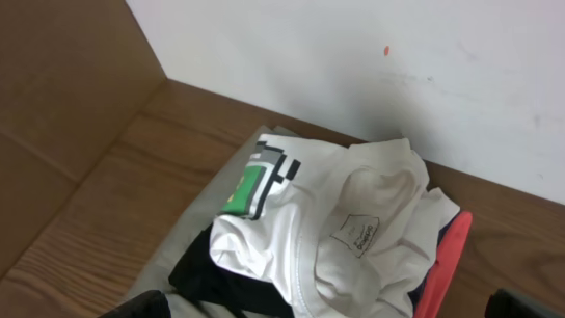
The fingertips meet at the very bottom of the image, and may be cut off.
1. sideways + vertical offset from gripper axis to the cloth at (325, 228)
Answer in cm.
0.4 cm to the left; 11.4 cm down
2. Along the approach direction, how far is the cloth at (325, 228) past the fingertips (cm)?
21.6 cm
